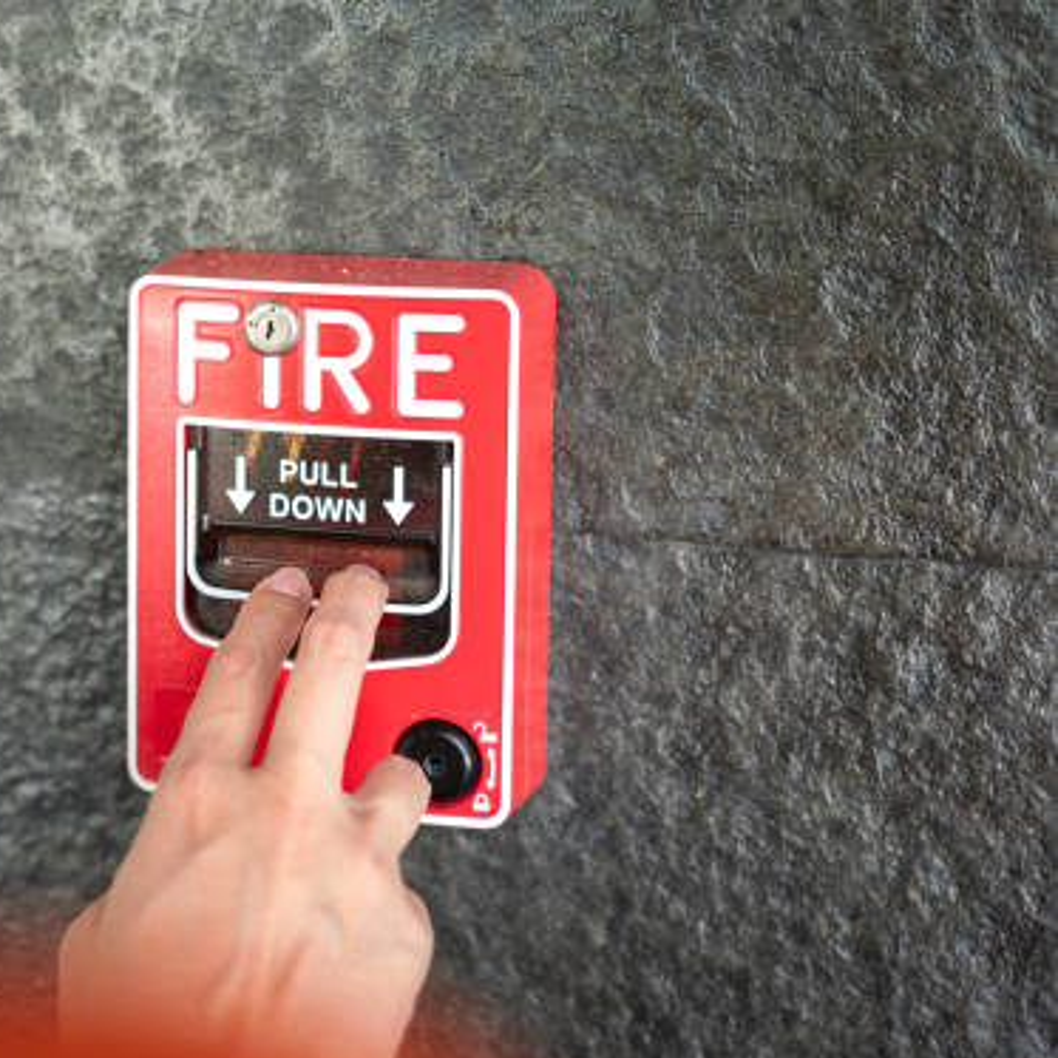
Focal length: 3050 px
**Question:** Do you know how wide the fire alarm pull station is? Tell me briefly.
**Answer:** I'd estimate 3.9 inches.

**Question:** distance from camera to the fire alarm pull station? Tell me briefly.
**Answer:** It's 26.5 inches away.

